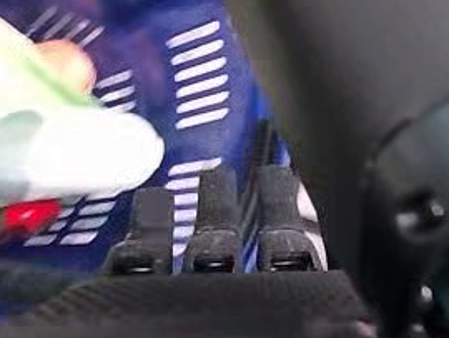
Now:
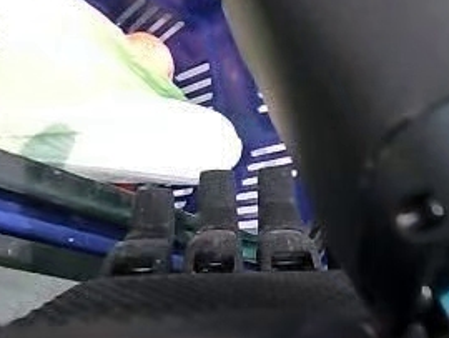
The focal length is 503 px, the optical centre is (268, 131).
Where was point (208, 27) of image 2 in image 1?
[126, 34]
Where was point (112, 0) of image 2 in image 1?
[20, 10]
